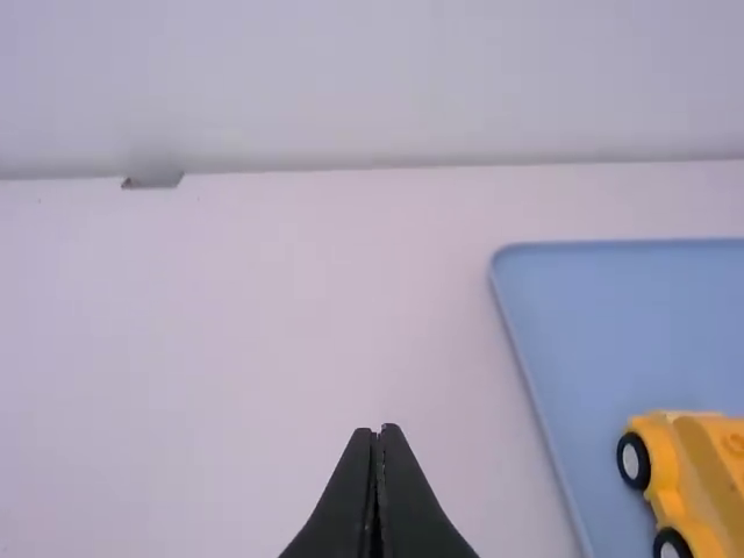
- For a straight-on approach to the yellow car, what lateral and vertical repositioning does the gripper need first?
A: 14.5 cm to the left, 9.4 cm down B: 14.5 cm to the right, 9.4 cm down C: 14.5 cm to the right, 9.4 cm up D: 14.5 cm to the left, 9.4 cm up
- B
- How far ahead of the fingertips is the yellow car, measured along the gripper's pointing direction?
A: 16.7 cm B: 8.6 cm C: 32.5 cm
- B
